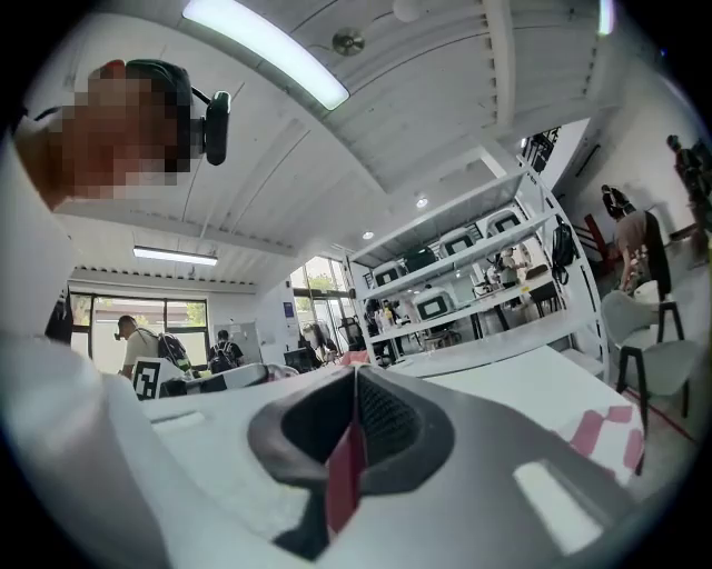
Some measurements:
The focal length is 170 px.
Query: Give me the depth of point 432,140.
Result: ~158 cm
Query: Depth reading at point 336,162?
Result: ~168 cm
Query: Give me the depth of point 230,230.
Result: ~210 cm
Query: Compare the depth of point 322,241 and point 480,150. Which is farther?
Result: Point 322,241
Query: Which one's further back, point 265,242 or point 231,269?
Result: Point 231,269
Query: Determine the distance from point 265,242 to point 432,140.
Result: ~290 cm
